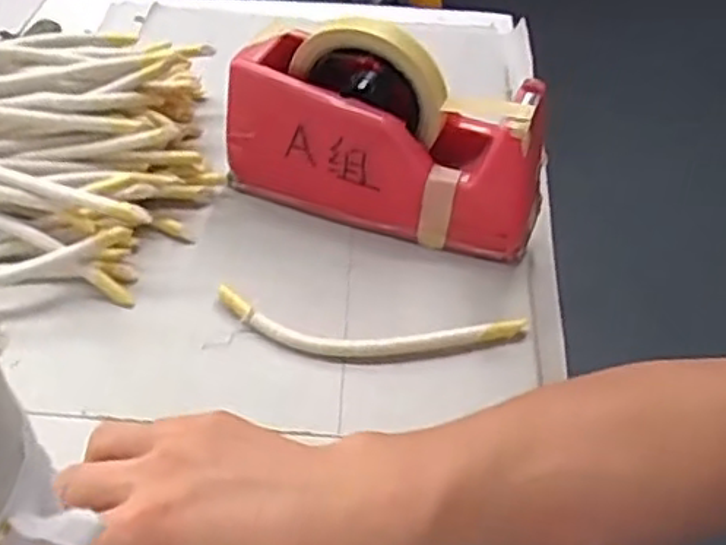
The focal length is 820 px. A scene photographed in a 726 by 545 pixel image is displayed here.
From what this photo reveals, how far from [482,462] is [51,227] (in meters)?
0.300

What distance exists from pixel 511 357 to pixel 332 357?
0.328ft

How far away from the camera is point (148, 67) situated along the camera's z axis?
51.9 cm

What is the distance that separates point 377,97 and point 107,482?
0.270 metres

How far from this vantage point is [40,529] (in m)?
0.140

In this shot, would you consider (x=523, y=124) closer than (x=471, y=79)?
Yes

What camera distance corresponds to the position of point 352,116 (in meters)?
0.475

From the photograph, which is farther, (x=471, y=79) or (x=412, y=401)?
(x=471, y=79)

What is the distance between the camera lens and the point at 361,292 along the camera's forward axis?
485 millimetres

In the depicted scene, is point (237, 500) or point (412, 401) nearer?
point (237, 500)

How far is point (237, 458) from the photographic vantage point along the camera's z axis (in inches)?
13.26

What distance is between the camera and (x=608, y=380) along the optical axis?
1.334ft

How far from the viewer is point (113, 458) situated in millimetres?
350

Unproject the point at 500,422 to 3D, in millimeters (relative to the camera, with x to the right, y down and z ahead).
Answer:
(62, 67, 374)

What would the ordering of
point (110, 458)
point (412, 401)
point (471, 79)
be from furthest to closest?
1. point (471, 79)
2. point (412, 401)
3. point (110, 458)

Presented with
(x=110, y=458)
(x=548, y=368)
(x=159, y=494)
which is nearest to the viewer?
(x=159, y=494)

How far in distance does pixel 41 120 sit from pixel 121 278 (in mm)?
118

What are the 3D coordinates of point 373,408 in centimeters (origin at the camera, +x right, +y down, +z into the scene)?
(0.5, 7.0, 43.6)

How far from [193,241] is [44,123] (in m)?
0.121

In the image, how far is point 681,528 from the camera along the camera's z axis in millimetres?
378

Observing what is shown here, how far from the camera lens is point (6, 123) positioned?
1.678 ft

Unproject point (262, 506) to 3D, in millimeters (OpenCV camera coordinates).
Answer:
(-39, 89, 321)

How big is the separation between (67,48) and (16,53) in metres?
0.032
